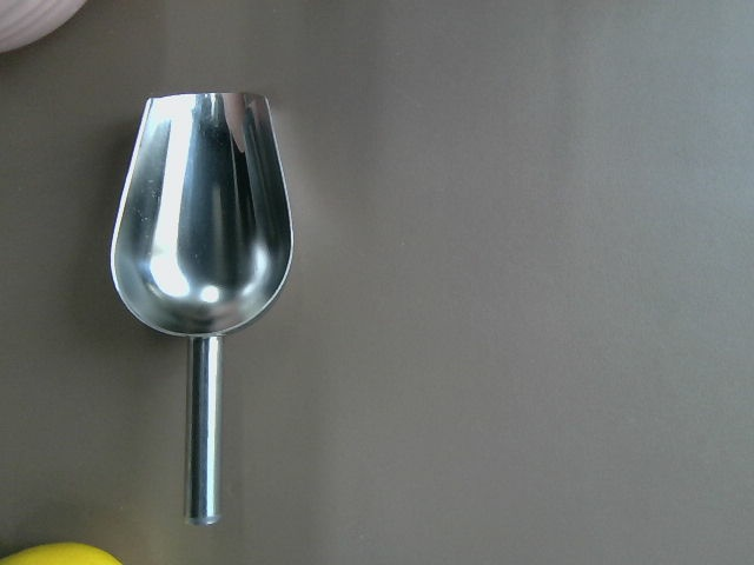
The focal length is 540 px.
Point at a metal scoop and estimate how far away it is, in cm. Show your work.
Pixel: (203, 238)
Edge pixels: (114, 283), (257, 317)
Apparent size = √((257 − 114)² + (317 − 283)²) = 147 px
True size ≈ 7.8 cm
Depth = focal length × true size ÷ apparent size = 540 × 7.8 ÷ 147 = 28.7 cm
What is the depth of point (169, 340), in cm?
33.1
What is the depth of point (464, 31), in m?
0.326
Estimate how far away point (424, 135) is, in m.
0.327
